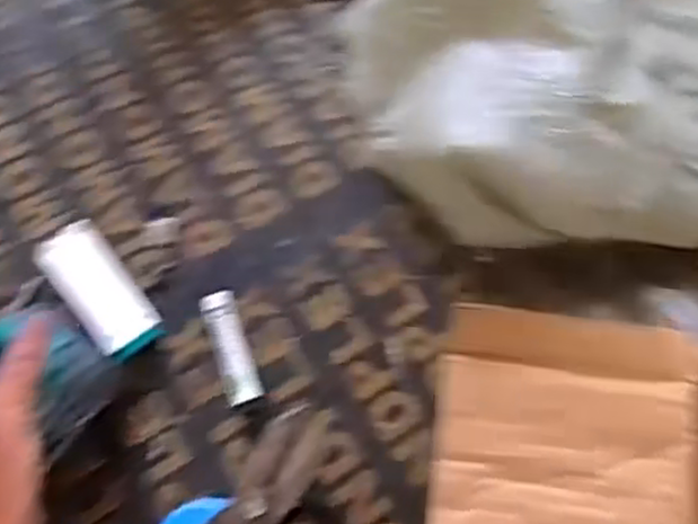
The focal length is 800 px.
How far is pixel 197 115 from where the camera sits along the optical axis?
0.73m

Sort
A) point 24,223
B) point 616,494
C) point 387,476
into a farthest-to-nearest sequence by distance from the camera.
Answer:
point 24,223 → point 387,476 → point 616,494

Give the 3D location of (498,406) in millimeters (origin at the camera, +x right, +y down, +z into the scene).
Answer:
(86, 80, 461)

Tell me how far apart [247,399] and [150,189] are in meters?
0.21

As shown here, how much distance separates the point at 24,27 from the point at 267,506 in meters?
0.51

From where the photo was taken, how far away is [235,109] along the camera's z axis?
0.74 metres

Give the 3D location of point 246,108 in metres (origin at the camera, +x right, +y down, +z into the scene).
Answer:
(-0.095, -0.144, 0.738)

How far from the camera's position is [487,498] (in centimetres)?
44.5

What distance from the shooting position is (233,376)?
62.2 cm

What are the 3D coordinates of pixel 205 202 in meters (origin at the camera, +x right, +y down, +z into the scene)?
(-0.122, -0.054, 0.700)

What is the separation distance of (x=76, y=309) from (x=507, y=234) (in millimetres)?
339

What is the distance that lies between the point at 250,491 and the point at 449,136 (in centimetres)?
30.2

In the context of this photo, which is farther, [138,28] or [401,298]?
[138,28]

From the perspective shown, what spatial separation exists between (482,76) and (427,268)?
0.17 metres

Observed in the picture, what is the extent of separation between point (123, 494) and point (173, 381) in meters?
0.08

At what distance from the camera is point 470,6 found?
25.29 inches

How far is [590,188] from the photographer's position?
0.58 m

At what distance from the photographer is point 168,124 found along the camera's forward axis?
0.73 m

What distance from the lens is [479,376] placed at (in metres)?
0.47

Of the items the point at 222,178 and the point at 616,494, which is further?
the point at 222,178

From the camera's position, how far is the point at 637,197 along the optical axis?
588 millimetres

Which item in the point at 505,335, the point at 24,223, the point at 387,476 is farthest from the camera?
the point at 24,223

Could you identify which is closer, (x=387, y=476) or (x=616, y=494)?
(x=616, y=494)
